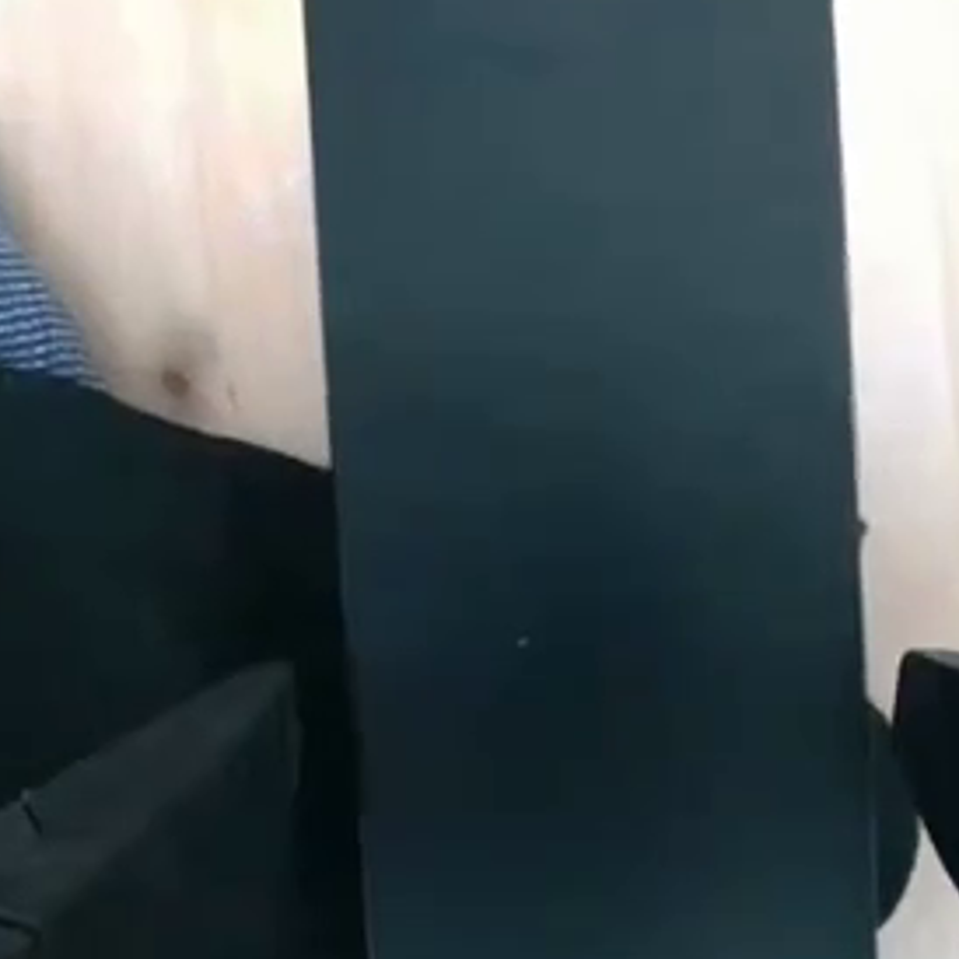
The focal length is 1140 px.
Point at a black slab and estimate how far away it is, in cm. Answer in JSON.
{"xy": [572, 68], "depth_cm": 9.9}
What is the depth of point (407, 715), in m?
0.097
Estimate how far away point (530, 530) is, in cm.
9.7
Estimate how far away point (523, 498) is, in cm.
9.7
